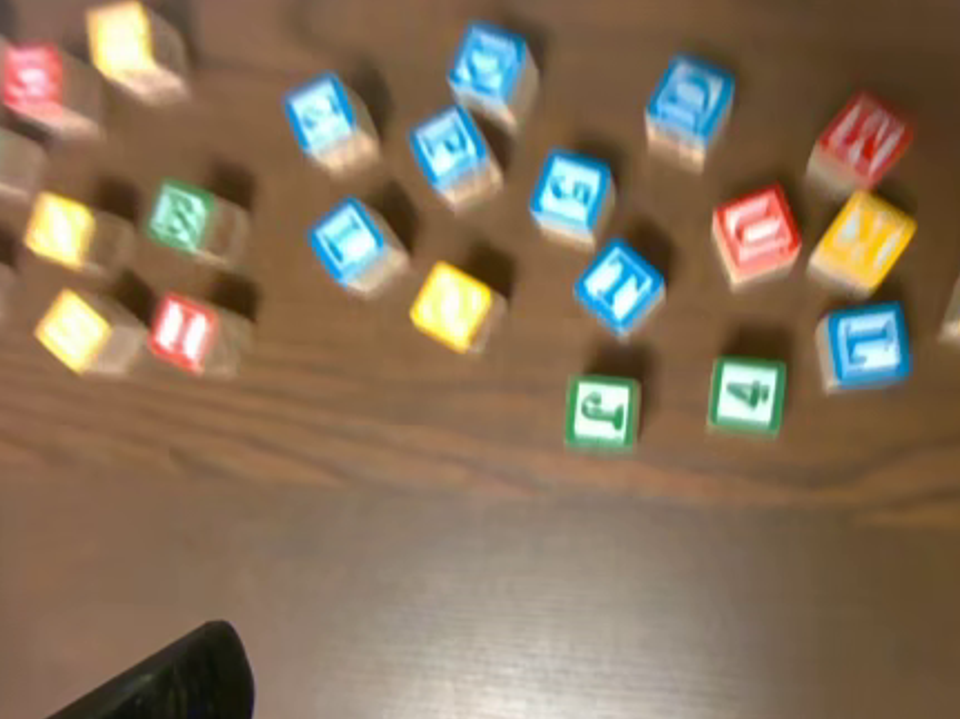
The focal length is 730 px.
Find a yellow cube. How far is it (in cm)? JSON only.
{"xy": [860, 245], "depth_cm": 30.7}
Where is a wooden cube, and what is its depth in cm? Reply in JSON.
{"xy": [94, 335], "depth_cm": 35.7}
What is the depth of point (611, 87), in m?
0.35
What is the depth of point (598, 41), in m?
0.36
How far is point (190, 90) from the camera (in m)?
0.39
